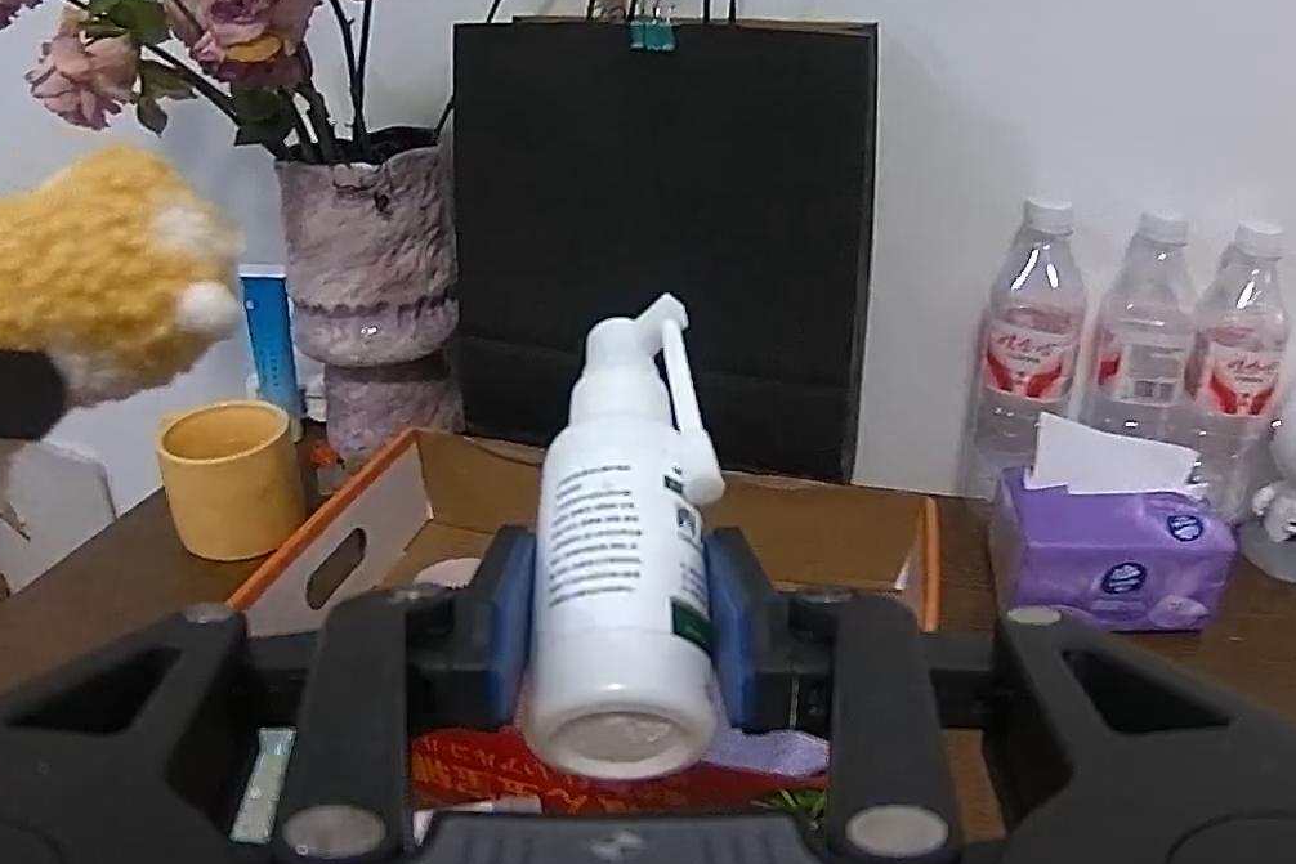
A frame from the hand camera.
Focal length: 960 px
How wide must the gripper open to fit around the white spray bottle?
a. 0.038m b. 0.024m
b
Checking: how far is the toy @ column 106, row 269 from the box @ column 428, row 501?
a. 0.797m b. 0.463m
b
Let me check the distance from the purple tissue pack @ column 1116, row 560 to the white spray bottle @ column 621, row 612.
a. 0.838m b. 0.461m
b
